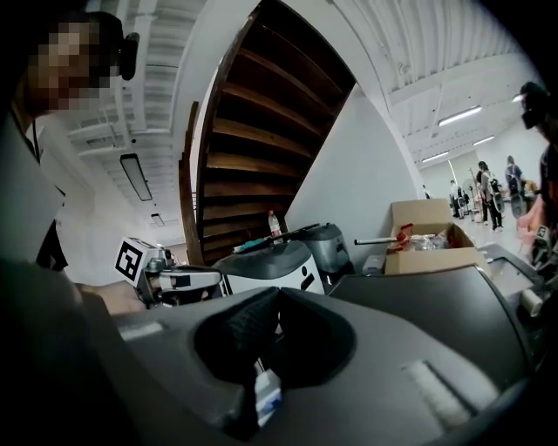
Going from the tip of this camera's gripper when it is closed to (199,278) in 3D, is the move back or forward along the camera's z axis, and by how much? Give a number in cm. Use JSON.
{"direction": "forward", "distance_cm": 8.9}

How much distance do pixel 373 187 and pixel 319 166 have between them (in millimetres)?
707

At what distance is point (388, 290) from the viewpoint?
35.9cm

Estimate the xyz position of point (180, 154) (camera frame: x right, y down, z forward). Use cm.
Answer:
(-128.4, -88.0, 139.1)

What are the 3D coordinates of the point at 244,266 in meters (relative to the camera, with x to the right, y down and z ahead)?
(-0.160, 0.219, 0.595)

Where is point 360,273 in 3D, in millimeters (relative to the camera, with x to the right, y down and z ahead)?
(1004, 647, 1386)

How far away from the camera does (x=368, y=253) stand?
1.318m

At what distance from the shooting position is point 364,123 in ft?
3.655

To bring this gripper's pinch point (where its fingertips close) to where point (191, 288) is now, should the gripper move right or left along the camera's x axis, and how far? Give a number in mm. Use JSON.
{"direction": "left", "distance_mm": 141}

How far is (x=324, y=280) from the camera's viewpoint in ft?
3.540

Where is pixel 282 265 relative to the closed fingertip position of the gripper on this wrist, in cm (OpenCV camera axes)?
(2.9, 15.2, 48.3)

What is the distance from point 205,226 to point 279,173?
1094mm

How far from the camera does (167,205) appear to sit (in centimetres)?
293.2

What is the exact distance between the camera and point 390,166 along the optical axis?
1.048 meters

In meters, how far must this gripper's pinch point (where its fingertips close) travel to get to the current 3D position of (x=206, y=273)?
0.159

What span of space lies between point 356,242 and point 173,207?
14.134 ft

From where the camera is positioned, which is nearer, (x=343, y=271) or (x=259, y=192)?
(x=343, y=271)

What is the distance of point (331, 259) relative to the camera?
3.578 ft

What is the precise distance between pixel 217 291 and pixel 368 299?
0.782 meters

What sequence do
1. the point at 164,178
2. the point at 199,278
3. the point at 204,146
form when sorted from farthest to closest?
the point at 164,178 > the point at 204,146 > the point at 199,278

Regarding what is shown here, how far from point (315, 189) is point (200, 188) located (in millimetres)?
1349

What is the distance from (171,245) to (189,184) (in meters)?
4.096

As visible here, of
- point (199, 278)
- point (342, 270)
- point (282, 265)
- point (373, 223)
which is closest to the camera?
point (199, 278)

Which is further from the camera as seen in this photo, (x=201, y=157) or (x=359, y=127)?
(x=359, y=127)

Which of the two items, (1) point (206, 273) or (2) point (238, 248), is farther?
(2) point (238, 248)

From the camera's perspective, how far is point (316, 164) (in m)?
1.600

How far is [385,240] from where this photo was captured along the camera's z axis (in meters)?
0.721
